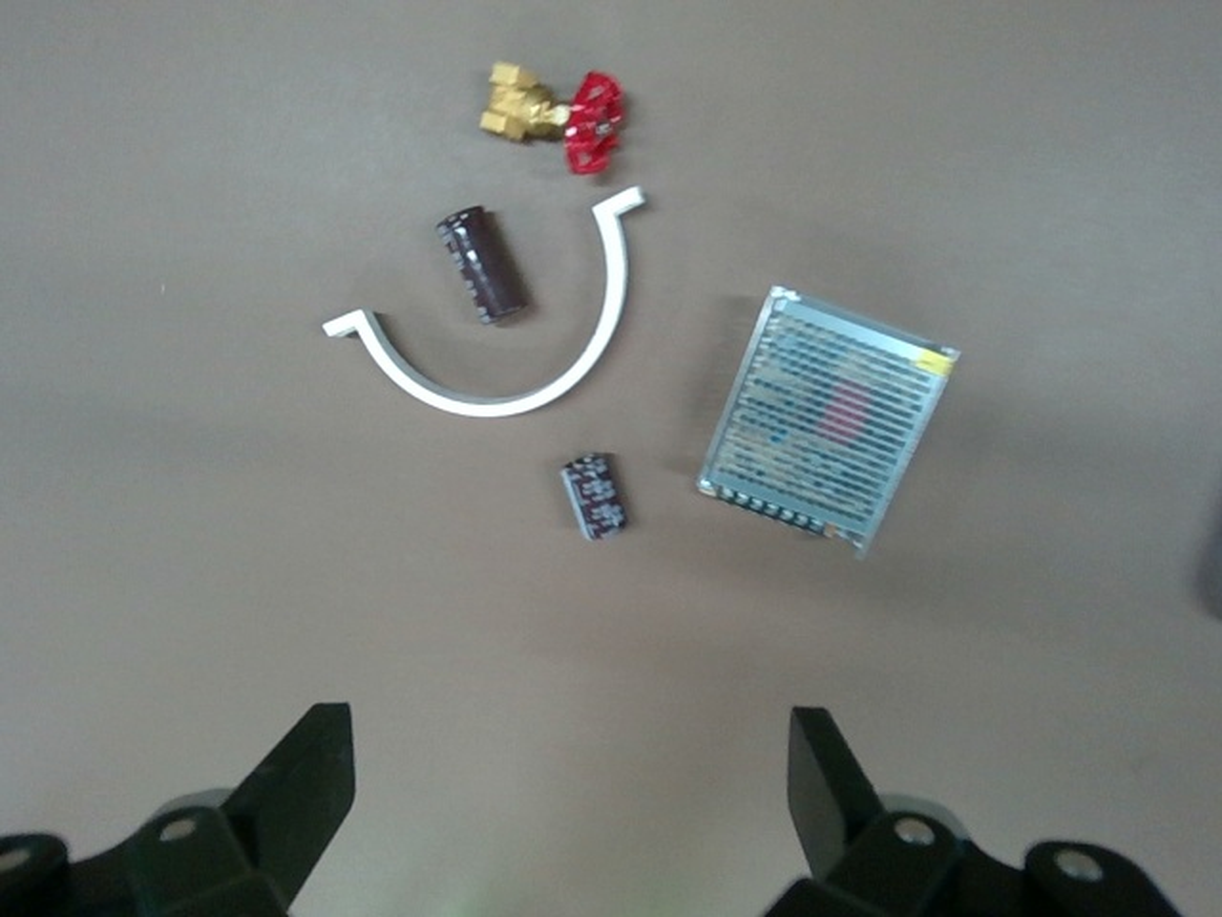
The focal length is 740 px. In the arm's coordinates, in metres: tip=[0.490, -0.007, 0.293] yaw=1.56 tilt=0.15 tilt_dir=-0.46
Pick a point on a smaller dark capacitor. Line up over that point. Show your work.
Smaller dark capacitor: pixel (600, 497)
Going straight down, the gripper lands at: (632, 457)
Error right in the picture ≈ -0.019 m
Error up in the picture ≈ -0.019 m
Picture right, in the arm's axes = (cos(yaw), sin(yaw)) = (cos(1.56), sin(1.56)) = (0.011, 1.000)
Picture up, in the arm's axes = (-sin(yaw), cos(yaw)) = (-1.000, 0.011)
Move = error right · picture right + error up · picture up = -0.019 · (0.011, 1.000) + (-0.019) · (-1.000, 0.011) = (0.019, -0.019) m
Goal = tip + move = (0.490, -0.007) + (0.019, -0.019) = (0.509, -0.026) m
Length of the move = √(0.019² + (-0.019)²) = 0.027 m
Lined up already (within 0.02 m)? 0.027 ≥ 0.02, so no
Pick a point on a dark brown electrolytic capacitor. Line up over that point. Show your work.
Dark brown electrolytic capacitor: pixel (482, 264)
Going straight down, the gripper lands at: (632, 457)
Error right in the picture ≈ -0.080 m
Error up in the picture ≈ 0.117 m
Picture right, in the arm's axes = (cos(yaw), sin(yaw)) = (cos(1.56), sin(1.56)) = (0.011, 1.000)
Picture up, in the arm's axes = (-sin(yaw), cos(yaw)) = (-1.000, 0.011)
Move = error right · picture right + error up · picture up = -0.080 · (0.011, 1.000) + 0.117 · (-1.000, 0.011) = (-0.118, -0.079) m
Goal = tip + move = (0.490, -0.007) + (-0.118, -0.079) = (0.372, -0.086) m
Length of the move = √((-0.118)² + (-0.079)²) = 0.142 m
Lined up already (within 0.02 m)? 0.142 ≥ 0.02, so no
